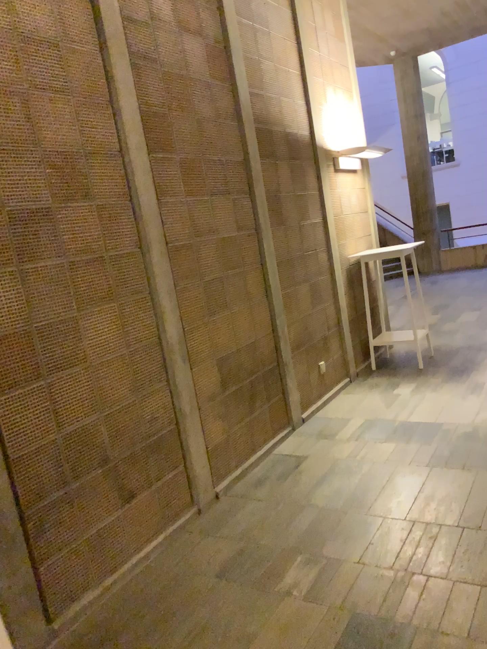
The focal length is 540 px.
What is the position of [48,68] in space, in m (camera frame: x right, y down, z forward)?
(-0.89, -1.14, 2.48)

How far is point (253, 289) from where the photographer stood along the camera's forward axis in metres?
3.87

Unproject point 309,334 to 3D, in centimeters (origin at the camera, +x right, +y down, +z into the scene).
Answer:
(57, 15, 456)

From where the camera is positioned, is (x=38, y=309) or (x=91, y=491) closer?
(x=38, y=309)

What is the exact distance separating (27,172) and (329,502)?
89.5 inches

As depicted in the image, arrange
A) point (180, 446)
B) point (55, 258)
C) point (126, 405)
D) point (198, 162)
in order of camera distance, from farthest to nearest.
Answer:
point (198, 162)
point (180, 446)
point (126, 405)
point (55, 258)

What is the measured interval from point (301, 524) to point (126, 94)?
2449mm

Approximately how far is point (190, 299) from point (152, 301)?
345 mm

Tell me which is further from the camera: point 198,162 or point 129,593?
point 198,162

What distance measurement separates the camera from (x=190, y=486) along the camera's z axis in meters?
3.14

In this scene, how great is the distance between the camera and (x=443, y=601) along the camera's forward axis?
210 centimetres

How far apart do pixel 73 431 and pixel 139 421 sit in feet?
1.40

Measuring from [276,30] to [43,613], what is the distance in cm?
437

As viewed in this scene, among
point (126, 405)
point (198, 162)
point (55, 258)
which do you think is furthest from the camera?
point (198, 162)

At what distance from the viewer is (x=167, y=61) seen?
3209mm

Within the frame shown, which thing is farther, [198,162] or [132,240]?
[198,162]

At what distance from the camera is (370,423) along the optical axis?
402 centimetres

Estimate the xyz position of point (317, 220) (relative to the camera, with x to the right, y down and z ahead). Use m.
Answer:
(0.68, -0.88, 4.88)

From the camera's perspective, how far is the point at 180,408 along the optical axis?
311cm

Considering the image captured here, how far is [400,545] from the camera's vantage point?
2.50m

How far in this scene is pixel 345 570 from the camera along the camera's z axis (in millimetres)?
2385

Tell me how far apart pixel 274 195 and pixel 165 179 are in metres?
1.28

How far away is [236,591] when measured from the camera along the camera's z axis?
7.83ft
